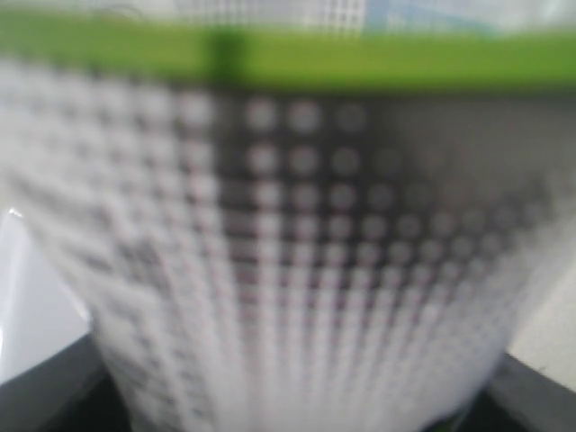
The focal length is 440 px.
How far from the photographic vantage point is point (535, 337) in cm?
16.0

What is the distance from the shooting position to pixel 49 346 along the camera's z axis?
7.16 inches

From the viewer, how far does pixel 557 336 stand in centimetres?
15.9

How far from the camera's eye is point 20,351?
0.591ft

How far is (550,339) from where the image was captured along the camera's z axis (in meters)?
0.16

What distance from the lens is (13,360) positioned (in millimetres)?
176

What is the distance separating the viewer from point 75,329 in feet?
0.62

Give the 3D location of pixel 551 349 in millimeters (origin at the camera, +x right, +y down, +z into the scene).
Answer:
(92, 53, 155)

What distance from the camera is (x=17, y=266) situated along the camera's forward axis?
0.23m

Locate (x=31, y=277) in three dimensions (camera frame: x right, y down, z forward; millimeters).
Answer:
(-124, 40, 218)

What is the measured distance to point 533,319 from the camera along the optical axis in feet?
0.55

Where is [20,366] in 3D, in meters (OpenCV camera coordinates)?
(-0.104, 0.066, 0.174)
